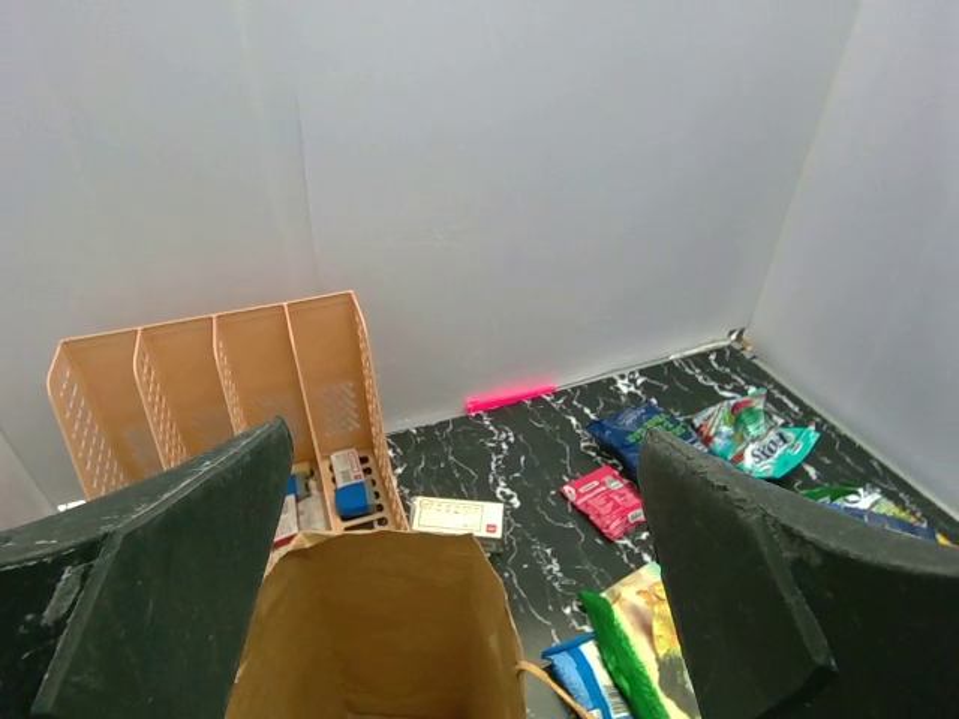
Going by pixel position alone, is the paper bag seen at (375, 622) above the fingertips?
No.
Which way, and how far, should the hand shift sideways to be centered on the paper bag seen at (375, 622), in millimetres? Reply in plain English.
Taken left-right from the claw, the paper bag seen at (375, 622) is located 73 millimetres to the left.
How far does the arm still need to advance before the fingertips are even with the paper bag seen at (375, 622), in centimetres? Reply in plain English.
The approach depth from the fingertips to the paper bag seen at (375, 622) is about 6 centimetres.
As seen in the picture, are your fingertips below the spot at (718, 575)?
No.
